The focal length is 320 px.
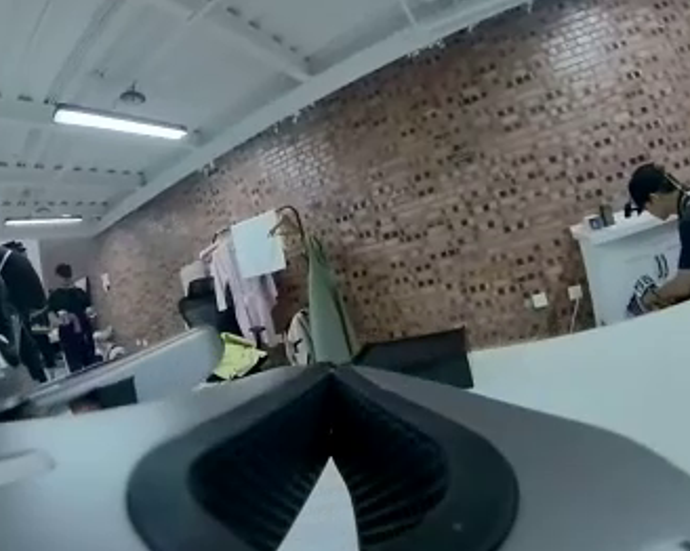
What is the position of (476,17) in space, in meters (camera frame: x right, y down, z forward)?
(1.001, -1.830, 1.731)

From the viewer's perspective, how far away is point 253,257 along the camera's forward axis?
257.3cm

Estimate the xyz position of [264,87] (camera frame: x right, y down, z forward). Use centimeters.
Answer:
(-80.1, -181.8, 266.4)

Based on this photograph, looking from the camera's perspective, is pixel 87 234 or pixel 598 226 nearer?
pixel 598 226

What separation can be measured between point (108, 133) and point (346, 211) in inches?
106.56

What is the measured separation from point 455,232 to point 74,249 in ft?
20.753

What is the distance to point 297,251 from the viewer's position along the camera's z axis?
2.871m

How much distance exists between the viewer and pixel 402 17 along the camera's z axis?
200.1 cm

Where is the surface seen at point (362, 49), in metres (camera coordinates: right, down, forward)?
(0.166, -1.887, 2.221)

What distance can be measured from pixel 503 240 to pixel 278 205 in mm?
1970

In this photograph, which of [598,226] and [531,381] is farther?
[598,226]

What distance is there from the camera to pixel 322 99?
246.9 cm

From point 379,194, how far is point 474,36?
142.4 centimetres

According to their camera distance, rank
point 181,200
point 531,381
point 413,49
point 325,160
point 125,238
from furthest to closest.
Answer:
point 125,238 > point 181,200 > point 325,160 > point 413,49 > point 531,381

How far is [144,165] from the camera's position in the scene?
12.146 ft

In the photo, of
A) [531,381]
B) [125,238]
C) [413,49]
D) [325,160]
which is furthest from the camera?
[125,238]

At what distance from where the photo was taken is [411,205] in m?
2.325

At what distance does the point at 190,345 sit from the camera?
155 millimetres

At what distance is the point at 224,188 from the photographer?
3193mm

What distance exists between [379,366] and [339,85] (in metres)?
2.467

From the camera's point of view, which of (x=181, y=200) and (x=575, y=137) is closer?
(x=575, y=137)

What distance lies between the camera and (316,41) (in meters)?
2.204

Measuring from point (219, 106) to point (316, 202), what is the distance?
153.6 cm
